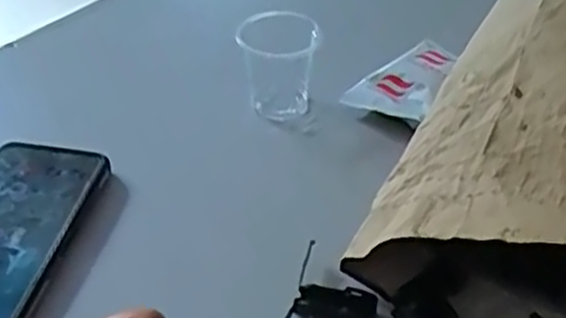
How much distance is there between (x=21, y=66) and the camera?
688mm

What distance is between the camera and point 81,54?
2.450 ft

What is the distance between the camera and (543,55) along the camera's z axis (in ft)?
1.499

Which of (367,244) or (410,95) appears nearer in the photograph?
(367,244)

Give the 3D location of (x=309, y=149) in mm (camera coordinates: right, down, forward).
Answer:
(20, -7, 544)

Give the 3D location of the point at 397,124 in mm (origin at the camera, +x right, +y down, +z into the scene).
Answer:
(89, -27, 558)

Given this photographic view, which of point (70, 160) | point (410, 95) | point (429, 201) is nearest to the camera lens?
point (429, 201)

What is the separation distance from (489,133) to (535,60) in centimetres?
7.4

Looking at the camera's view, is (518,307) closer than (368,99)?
Yes

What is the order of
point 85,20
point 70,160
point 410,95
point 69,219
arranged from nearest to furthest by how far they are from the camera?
1. point 69,219
2. point 70,160
3. point 410,95
4. point 85,20

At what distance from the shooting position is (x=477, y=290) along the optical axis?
416 millimetres

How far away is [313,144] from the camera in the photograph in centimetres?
54.4

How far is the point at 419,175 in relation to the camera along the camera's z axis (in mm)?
422

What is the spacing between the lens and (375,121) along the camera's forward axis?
0.558 metres

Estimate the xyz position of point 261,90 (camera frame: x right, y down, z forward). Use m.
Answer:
(-0.017, -0.053, 0.561)

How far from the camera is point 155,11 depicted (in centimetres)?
78.0

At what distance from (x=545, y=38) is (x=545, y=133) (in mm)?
89

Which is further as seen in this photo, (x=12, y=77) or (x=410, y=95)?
(x=12, y=77)

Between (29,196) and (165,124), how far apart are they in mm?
524

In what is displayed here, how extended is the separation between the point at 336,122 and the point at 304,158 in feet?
0.126

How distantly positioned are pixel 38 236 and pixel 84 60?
0.366 meters

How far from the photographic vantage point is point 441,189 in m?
0.401

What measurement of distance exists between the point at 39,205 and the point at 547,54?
0.341 metres
